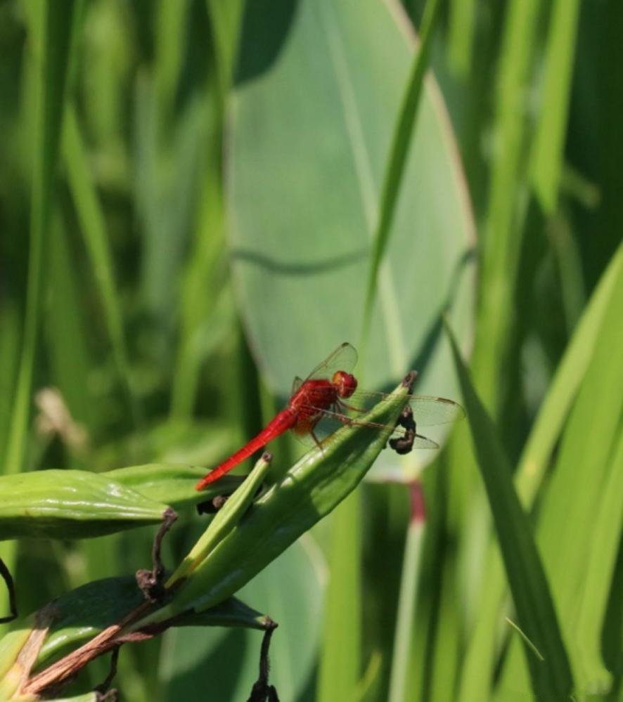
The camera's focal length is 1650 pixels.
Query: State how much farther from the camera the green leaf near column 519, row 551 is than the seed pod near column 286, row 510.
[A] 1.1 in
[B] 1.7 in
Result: B
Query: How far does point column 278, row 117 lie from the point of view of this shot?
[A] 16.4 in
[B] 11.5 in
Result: A
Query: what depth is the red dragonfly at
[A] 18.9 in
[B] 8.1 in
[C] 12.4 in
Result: C
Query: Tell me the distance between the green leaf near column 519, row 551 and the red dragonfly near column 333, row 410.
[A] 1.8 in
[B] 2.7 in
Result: A
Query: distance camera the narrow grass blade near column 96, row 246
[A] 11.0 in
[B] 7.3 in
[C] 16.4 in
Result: C
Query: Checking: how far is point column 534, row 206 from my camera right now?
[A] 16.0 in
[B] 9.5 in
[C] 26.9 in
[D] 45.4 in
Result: A
